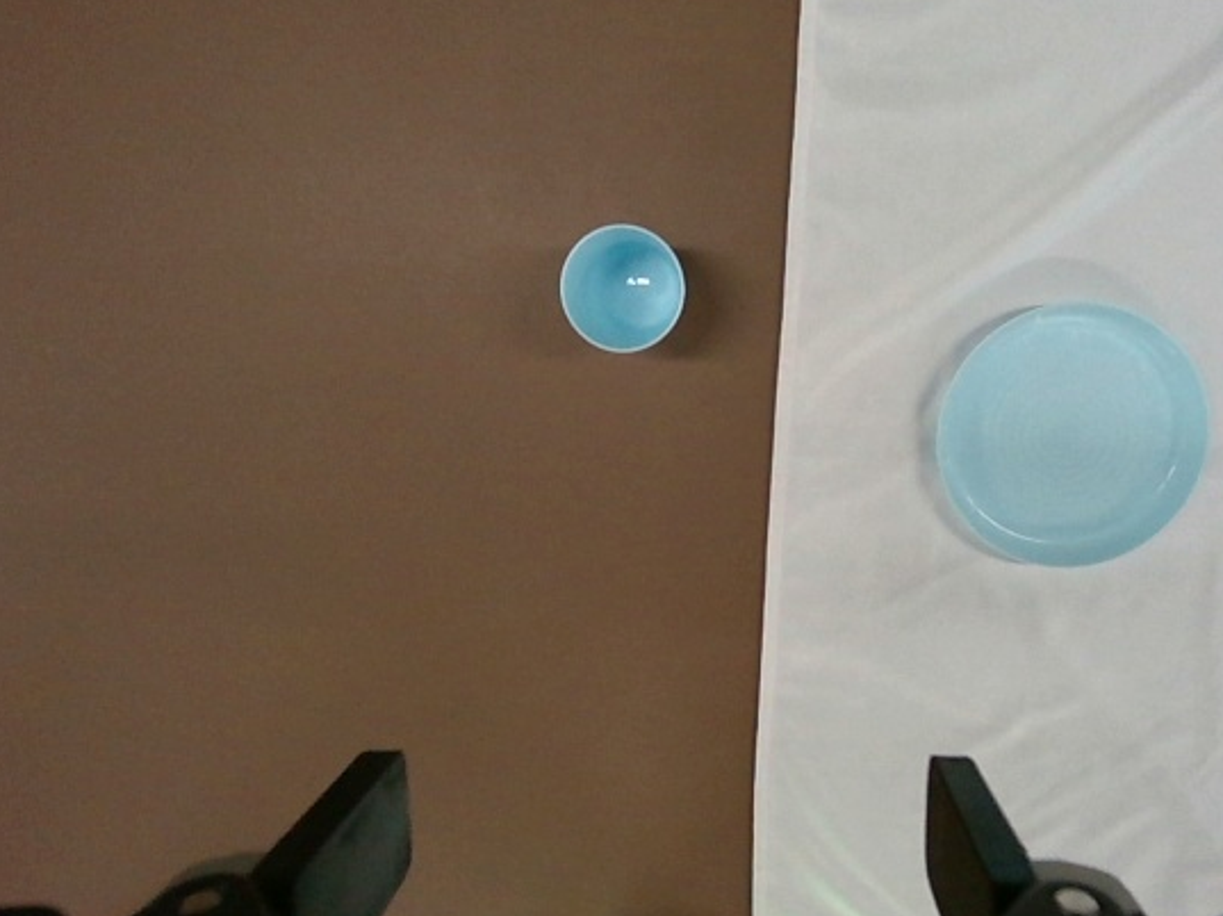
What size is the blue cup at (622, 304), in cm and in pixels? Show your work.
Real span ~ 8.4 cm
Opposite edges: (622, 224), (622, 352)
Span in the image = 352 - 224 = 128 px
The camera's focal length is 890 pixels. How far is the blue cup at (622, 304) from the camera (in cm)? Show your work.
Distance = focal length * real span / span in the image = 890 * 8.4 / 128 = 58.4 cm
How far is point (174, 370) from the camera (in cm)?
64.6
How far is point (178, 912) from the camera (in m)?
0.10
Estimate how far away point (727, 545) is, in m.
0.65
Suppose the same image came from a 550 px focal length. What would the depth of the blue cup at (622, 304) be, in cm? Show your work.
Distance = focal length * real span / span in the image = 550 * 8.4 / 128 = 36.1 cm
